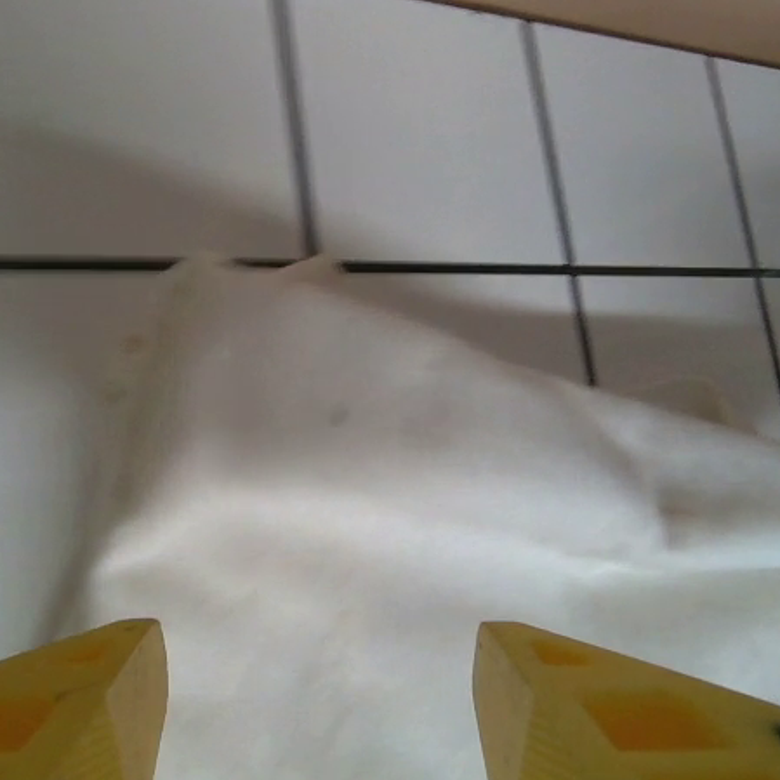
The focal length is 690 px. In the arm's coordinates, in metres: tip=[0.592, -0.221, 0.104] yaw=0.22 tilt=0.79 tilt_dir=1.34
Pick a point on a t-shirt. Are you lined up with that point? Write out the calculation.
T-shirt: at (417, 539)
Spot straight below the gripper: (197, 619)
Offset right in the picture ~ 0.049 m
Offset up in the picture ~ 0.018 m
Picture right, in the arm's axes = (cos(yaw), sin(yaw)) = (cos(0.22), sin(0.22)) = (0.976, 0.218)
Picture up, in the arm's axes = (-sin(yaw), cos(yaw)) = (-0.218, 0.976)
Move = offset right * picture right + offset up * picture up = 0.049 * (0.976, 0.218) + 0.018 * (-0.218, 0.976) = (0.044, 0.028) m
Target = tip + move = (0.592, -0.221) + (0.044, 0.028) = (0.636, -0.193) m
Distance to move = sqrt(0.044**2 + 0.028**2) = 0.052 m
Lined up (within 0.02 m)? 0.052 >= 0.02, so no
